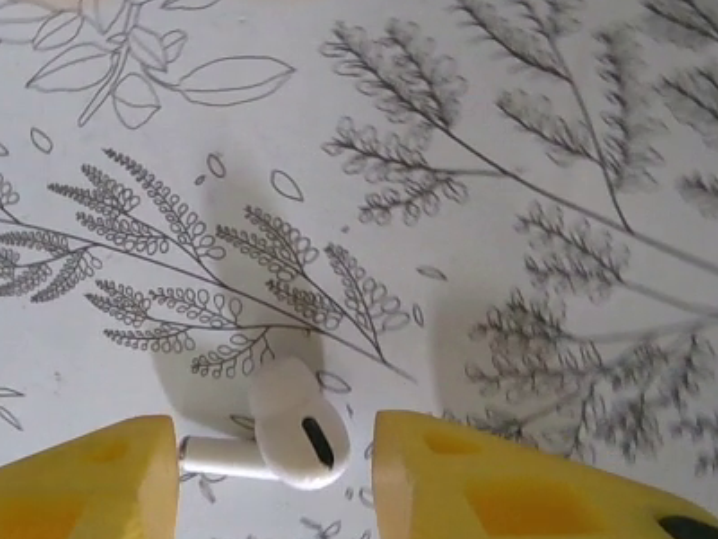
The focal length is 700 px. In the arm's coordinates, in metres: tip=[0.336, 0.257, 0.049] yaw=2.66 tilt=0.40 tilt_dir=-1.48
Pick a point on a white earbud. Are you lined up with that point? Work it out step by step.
White earbud: pixel (300, 450)
Spot straight below the gripper: (316, 355)
Offset right in the picture ≈ -0.001 m
Offset up in the picture ≈ -0.012 m
Picture right, in the arm's axes = (cos(yaw), sin(yaw)) = (cos(2.66), sin(2.66)) = (-0.886, 0.463)
Picture up, in the arm's axes = (-sin(yaw), cos(yaw)) = (-0.463, -0.886)
Move = offset right × picture right + offset up × picture up = -0.001 × (-0.886, 0.463) + (-0.012) × (-0.463, -0.886) = (0.006, 0.010) m
Goal = tip + move = (0.336, 0.257) + (0.006, 0.010) = (0.342, 0.267) m
Distance to move = √(0.006² + 0.010²) = 0.012 m
Lined up (within 0.02 m)? 0.012 < 0.02, so yes
